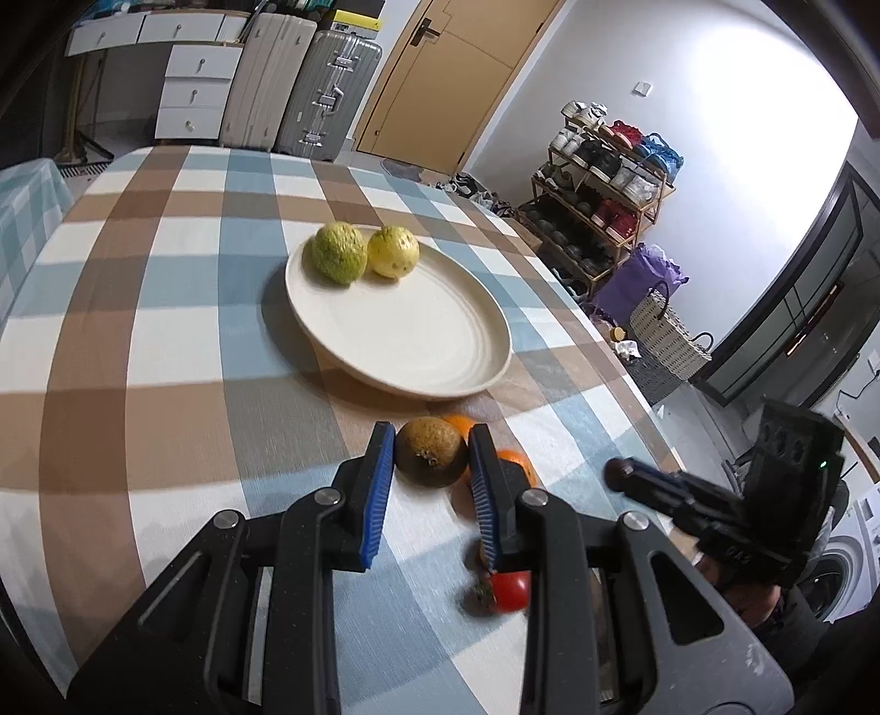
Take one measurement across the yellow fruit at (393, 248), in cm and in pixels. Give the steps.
True size ≈ 5.7 cm
Edges: (393, 226), (393, 280)
Size in the image = 280 - 226 = 54 px
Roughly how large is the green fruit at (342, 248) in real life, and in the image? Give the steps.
True size ≈ 5.5 cm
Edges: (322, 277), (357, 229)
Size in the image = sqrt((357 - 322)^2 + (277 - 229)^2) = 59 px
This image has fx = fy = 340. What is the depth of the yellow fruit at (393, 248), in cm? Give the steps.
Distance from the camera = focal length * true size / size in the image = 340 * 5.7 / 54 = 35.9 cm
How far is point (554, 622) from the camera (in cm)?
4.0
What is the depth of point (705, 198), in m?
1.327
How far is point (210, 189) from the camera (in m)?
0.339
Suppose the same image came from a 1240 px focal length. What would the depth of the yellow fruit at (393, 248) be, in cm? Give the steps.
Distance from the camera = focal length * true size / size in the image = 1240 * 5.7 / 54 = 130.9 cm
